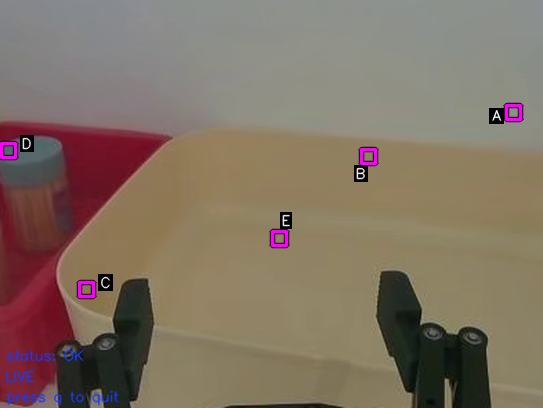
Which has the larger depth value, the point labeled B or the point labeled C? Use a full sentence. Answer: Between the point labeled B and the point labeled C, the one lying at greater depth is the point labeled B.
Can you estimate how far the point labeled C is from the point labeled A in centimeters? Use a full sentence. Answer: Going straight from the point labeled A to the point labeled C covers 33.8 cm.
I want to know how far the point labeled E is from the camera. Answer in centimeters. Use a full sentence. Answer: The estimated depth of the point labeled E from the camera is 45.6 cm.
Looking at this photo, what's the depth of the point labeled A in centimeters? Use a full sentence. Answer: The distance from the camera to the point labeled A is 42.8 cm.
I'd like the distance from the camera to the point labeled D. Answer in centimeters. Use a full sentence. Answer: The point labeled D has a depth from the camera of 39.6 cm.
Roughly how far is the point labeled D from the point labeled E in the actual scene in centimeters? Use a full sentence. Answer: The segment joining the point labeled D and the point labeled E has a length of 22.3 cm.
